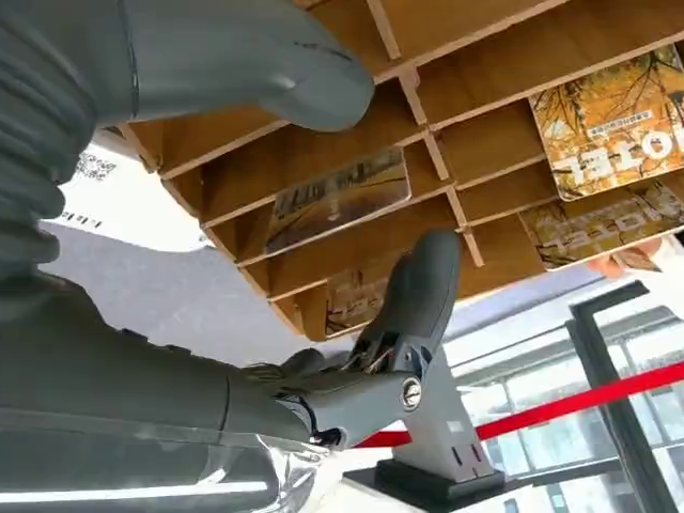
Operator: How far does point (207, 210) lie from the point of view of this shot? (Unit: centimeters) Reply in plain English.
Robot: Somewhere near 13 centimetres.
Operator: At what distance from the camera does point (608, 141) appear? (Unit: centimeters) Reply in plain English.
Robot: About 10 centimetres from the camera.
Operator: Can you measure point (207, 210) to point (608, 141)? (Unit: centimeters) Reply in plain English.
Robot: approx 10 centimetres
Operator: Can you estimate how far point (646, 100) is from point (497, 78)? (Unit: centimeters) Reply in plain English.
Robot: The distance is about 3 centimetres.
